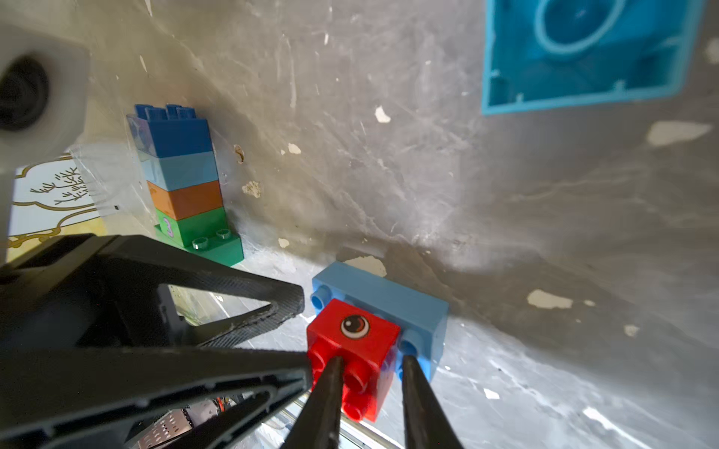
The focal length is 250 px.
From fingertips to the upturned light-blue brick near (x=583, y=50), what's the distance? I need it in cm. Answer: 10.3 centimetres
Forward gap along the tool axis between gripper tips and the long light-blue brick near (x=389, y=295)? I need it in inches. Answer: 1.0 inches
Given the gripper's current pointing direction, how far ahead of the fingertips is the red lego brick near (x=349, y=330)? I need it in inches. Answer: 0.2 inches
